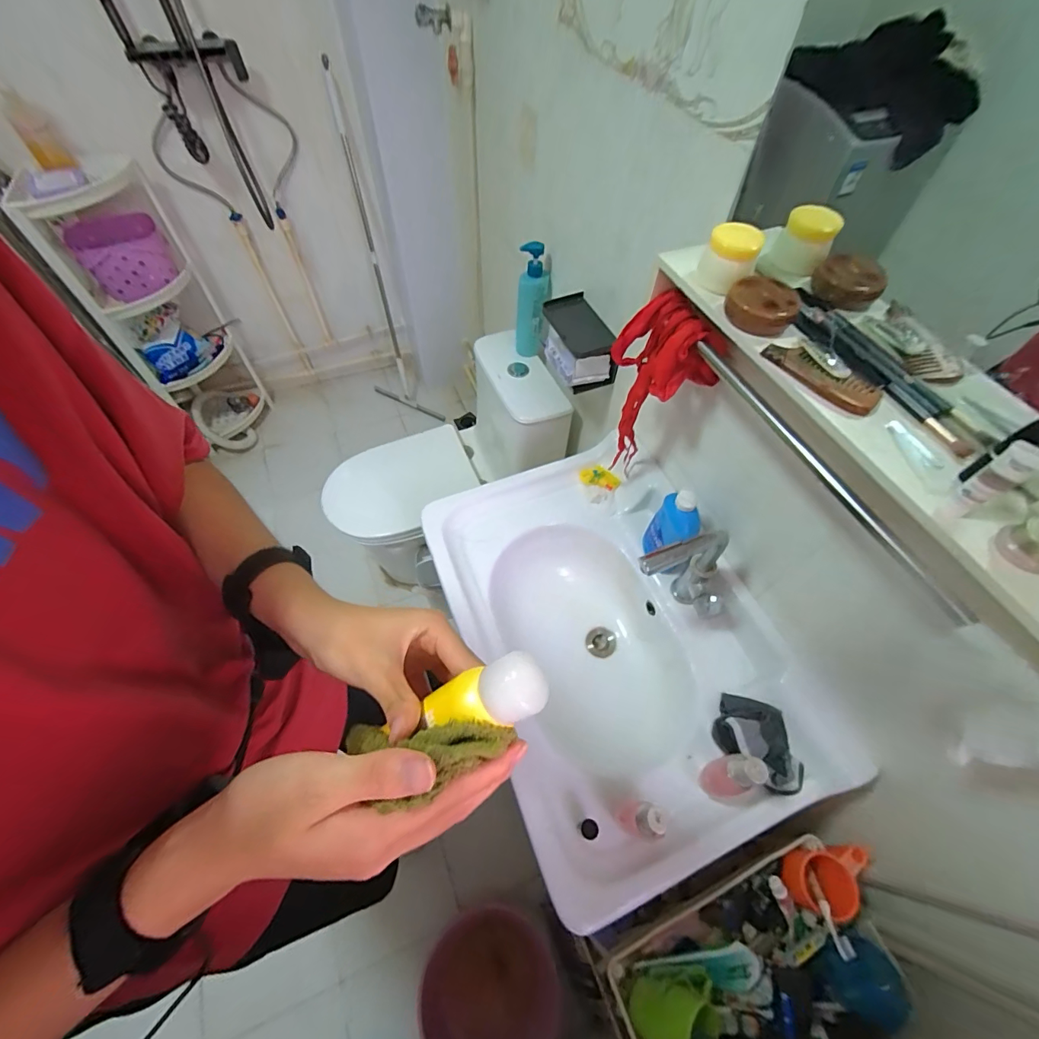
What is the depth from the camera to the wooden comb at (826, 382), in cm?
45.7
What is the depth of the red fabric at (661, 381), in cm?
72.4
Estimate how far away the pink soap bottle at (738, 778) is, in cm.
60.6
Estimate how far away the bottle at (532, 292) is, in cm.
111.8
